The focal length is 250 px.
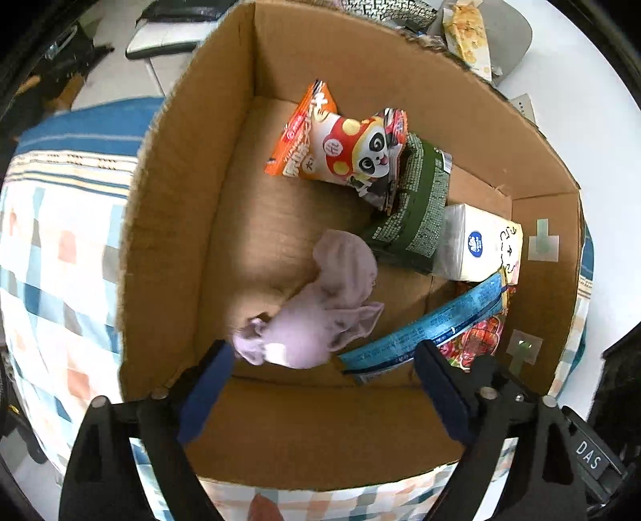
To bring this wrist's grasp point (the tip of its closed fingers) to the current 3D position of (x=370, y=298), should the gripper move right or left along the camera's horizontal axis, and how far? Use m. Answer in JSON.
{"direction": "right", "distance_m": 0.041}

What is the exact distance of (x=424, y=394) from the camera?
0.21 m

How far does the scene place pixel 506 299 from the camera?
0.605 feet

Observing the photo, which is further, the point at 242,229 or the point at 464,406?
the point at 242,229

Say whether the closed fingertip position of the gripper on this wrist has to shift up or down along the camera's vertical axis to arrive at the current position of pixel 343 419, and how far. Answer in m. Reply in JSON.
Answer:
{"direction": "down", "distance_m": 0.073}

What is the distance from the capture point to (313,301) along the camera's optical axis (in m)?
0.15

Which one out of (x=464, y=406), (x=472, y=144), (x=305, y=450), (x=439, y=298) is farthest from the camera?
(x=439, y=298)

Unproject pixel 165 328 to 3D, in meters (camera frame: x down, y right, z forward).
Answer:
(0.030, -0.085, 0.111)

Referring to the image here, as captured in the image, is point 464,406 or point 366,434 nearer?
point 464,406

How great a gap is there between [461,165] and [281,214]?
0.19 metres

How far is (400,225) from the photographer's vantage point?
165 millimetres

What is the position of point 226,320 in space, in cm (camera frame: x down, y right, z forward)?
(3.8, -7.4, 17.8)

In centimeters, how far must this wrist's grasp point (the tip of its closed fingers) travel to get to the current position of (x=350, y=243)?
5.9

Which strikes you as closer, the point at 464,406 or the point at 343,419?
the point at 464,406

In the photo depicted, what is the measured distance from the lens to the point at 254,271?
0.18m

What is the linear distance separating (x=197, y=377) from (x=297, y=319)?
81 millimetres

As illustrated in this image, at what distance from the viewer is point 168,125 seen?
0.07 meters

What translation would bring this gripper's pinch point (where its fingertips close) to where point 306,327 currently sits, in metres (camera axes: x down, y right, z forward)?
(0.000, -0.010, 0.020)

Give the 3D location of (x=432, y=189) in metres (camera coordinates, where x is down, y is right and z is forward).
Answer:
(-0.060, 0.080, 0.159)

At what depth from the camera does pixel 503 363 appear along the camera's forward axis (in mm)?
216

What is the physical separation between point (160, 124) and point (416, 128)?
0.19 meters

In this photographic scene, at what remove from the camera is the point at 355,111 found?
0.17 meters

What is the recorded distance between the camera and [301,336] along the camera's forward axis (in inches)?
5.95

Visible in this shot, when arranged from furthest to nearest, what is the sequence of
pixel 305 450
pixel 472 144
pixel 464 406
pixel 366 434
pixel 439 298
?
pixel 439 298 → pixel 472 144 → pixel 366 434 → pixel 305 450 → pixel 464 406

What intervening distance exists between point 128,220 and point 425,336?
0.20 m

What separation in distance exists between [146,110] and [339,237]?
21.7cm

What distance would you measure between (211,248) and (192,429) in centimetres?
13.4
